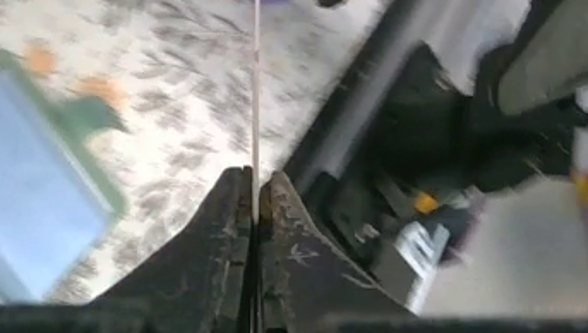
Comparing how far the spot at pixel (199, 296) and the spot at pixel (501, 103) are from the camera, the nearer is the spot at pixel (199, 296).
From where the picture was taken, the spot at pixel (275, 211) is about 12 centimeters away.
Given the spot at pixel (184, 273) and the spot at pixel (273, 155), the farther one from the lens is the spot at pixel (273, 155).
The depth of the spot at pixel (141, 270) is 10 centimeters.
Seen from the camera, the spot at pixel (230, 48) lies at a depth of 47 centimeters.
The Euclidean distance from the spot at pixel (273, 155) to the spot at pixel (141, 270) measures 38 centimeters.
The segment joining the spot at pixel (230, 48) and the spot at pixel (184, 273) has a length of 39 centimeters.
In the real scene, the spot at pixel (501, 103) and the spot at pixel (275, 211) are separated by 8 centimeters, point to point.
